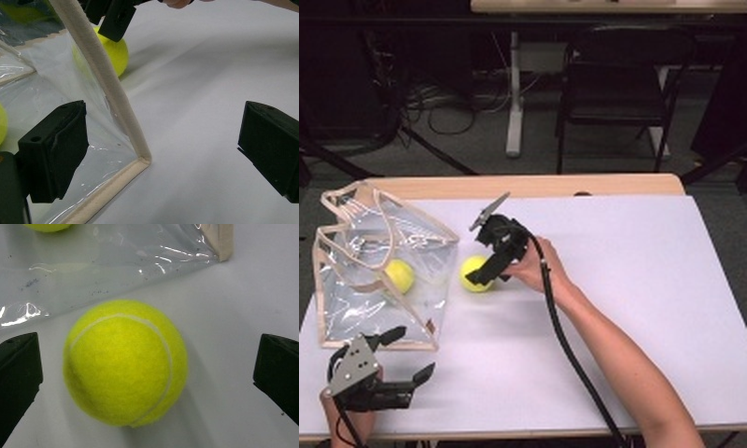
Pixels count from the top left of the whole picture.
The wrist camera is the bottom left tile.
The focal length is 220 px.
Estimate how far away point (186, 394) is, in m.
0.144
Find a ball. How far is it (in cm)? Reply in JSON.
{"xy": [125, 361], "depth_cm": 8.9}
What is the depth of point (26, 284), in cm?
18.0
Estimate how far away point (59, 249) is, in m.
0.191
